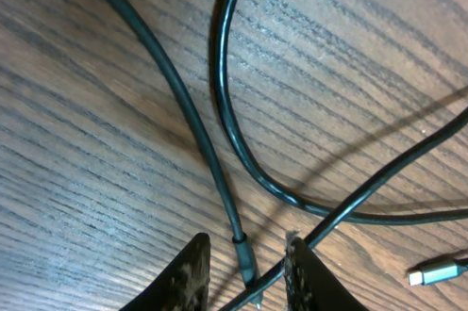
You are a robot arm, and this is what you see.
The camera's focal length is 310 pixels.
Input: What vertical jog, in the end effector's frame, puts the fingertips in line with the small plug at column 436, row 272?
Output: Move 0.075 metres down.
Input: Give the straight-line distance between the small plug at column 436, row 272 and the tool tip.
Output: Close to 0.144 metres.
